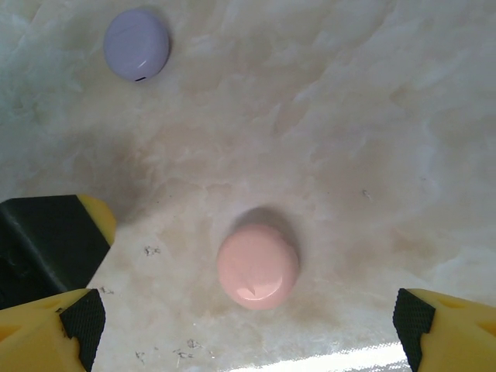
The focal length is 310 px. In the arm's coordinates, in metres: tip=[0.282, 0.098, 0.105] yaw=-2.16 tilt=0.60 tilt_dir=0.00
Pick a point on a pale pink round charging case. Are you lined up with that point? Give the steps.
Pale pink round charging case: at (257, 263)
Spot straight below the gripper: (306, 253)
Gap right in the image ≈ -0.025 m
Gap up in the image ≈ -0.004 m
Image right, in the arm's axes = (cos(yaw), sin(yaw)) = (cos(-2.16), sin(-2.16)) = (-0.556, -0.831)
Image up, in the arm's axes = (-sin(yaw), cos(yaw)) = (0.831, -0.556)
Move = gap right × image right + gap up × image up = -0.025 × (-0.556, -0.831) + (-0.004) × (0.831, -0.556) = (0.011, 0.023) m
Target = tip + move = (0.282, 0.098) + (0.011, 0.023) = (0.293, 0.121) m
Distance to move = √(0.011² + 0.023²) = 0.025 m
Lined up (within 0.02 m)? 0.025 ≥ 0.02, so no
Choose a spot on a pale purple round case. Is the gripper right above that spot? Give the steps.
Pale purple round case: at (136, 36)
Spot straight below the gripper: (306, 253)
Gap right in the image ≈ -0.108 m
Gap up in the image ≈ 0.143 m
Image right, in the arm's axes = (cos(yaw), sin(yaw)) = (cos(-2.16), sin(-2.16)) = (-0.556, -0.831)
Image up, in the arm's axes = (-sin(yaw), cos(yaw)) = (0.831, -0.556)
Move = gap right × image right + gap up × image up = -0.108 × (-0.556, -0.831) + 0.143 × (0.831, -0.556) = (0.179, 0.010) m
Target = tip + move = (0.282, 0.098) + (0.179, 0.010) = (0.461, 0.108) m
Distance to move = √(0.179² + 0.010²) = 0.179 m
Lined up (within 0.02 m)? 0.179 ≥ 0.02, so no
